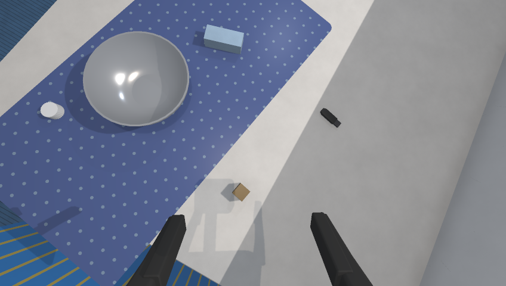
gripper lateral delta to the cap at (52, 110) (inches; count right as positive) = -14
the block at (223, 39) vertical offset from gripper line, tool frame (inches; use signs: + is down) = -5
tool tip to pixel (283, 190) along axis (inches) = 10
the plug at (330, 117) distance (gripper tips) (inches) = 14
